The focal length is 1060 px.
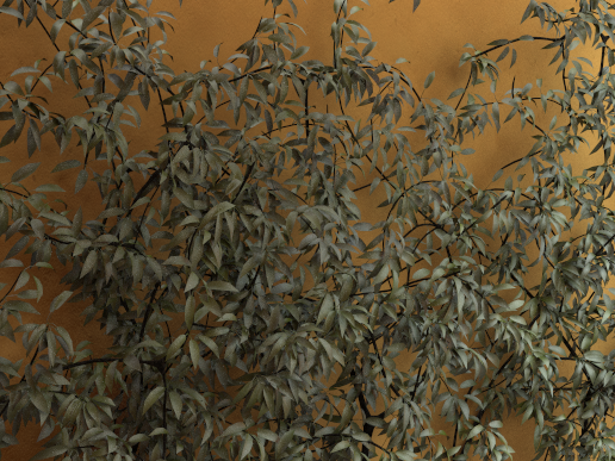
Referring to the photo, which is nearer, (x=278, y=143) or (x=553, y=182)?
(x=278, y=143)

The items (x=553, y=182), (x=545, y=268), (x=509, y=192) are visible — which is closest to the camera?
(x=509, y=192)

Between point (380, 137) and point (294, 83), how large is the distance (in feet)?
1.92

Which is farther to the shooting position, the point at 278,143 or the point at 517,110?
the point at 517,110

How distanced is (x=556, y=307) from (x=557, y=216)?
1.05 feet

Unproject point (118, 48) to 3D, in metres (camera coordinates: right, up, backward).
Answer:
(-0.48, 0.46, -2.69)

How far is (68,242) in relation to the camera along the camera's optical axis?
2.88 m

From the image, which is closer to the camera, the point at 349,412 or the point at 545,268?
the point at 349,412

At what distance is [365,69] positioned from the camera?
10.4 ft

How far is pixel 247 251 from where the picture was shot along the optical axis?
9.93 feet

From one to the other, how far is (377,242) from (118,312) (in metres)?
0.75

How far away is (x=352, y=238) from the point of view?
326 cm

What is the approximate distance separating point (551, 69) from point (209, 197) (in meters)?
1.52

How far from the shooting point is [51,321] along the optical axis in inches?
119

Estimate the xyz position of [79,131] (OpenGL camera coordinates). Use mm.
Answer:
(-586, 255, -2741)

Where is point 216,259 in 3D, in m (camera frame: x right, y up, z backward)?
(-0.24, -0.08, -2.84)

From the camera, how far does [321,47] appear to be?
11.1 ft

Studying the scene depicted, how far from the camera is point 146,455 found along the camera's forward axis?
10.4ft

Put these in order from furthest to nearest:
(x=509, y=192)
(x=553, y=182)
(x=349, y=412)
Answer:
(x=553, y=182) > (x=509, y=192) > (x=349, y=412)

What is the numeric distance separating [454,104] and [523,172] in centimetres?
38

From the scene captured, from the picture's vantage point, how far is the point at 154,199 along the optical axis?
3.15 meters

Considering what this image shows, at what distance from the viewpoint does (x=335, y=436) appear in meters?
3.15

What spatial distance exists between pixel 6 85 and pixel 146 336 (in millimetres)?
793
